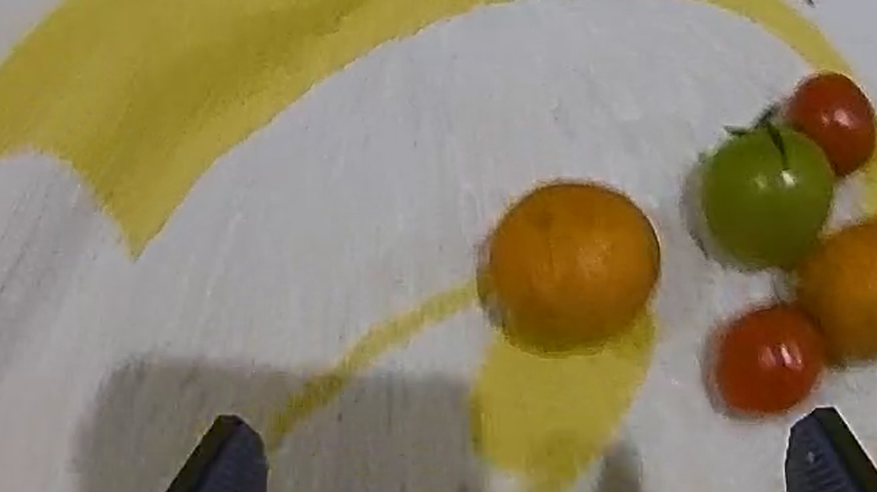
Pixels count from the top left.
Would the centre of the photo get closer to the green tomato near (768, 183) if the green tomato near (768, 183) were nudged slightly rightward? Answer: no
Suppose the right side of the image were blacked out. Would the orange near (574, 255) be hidden? Answer: yes
